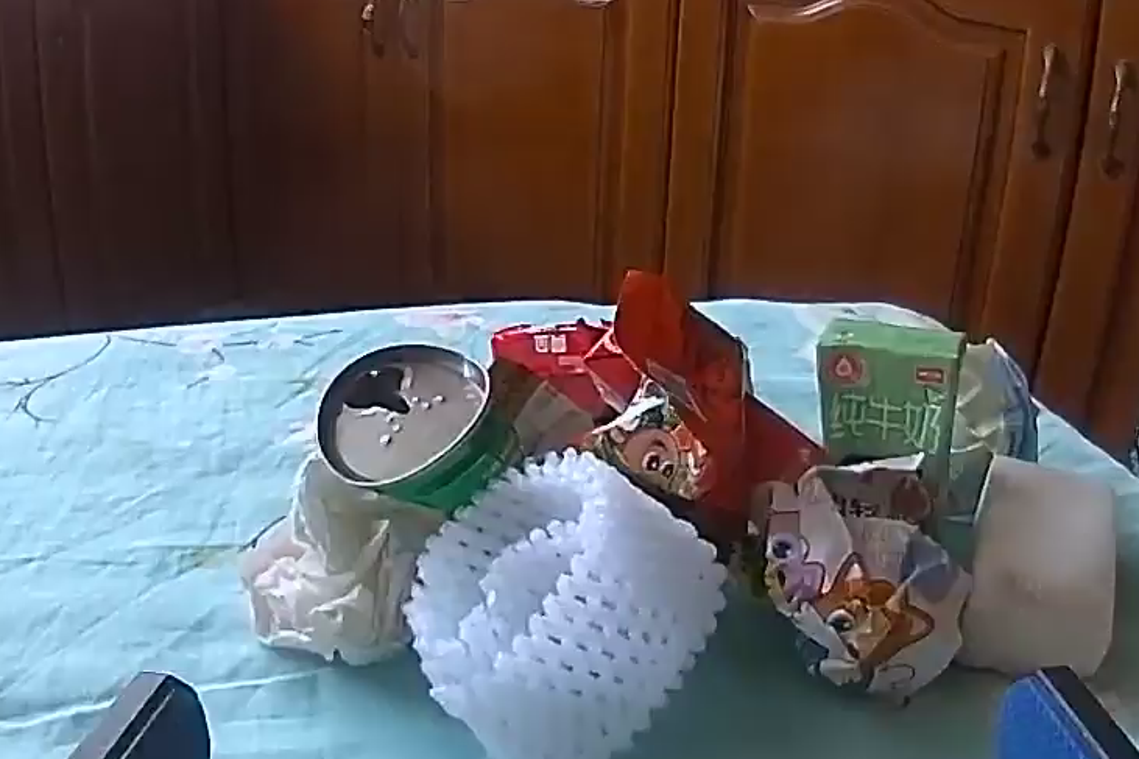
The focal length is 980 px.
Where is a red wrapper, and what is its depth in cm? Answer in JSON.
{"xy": [684, 381], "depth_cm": 31.7}
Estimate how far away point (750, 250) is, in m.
1.094
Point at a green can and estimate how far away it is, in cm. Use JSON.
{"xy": [423, 427], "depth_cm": 30.2}
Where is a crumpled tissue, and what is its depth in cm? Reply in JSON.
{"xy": [321, 583], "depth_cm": 30.5}
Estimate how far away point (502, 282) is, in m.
1.330
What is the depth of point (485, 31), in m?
1.202
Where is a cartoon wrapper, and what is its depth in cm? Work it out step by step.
Position in the image: (865, 583)
Edge pixels: (810, 660), (890, 517)
Size in the image = √((890 − 810)² + (660 − 517)²) = 164 px
True size ≈ 5.2 cm
Distance = focal length × true size ÷ size in the image = 980 × 5.2 ÷ 164 = 31.1 cm
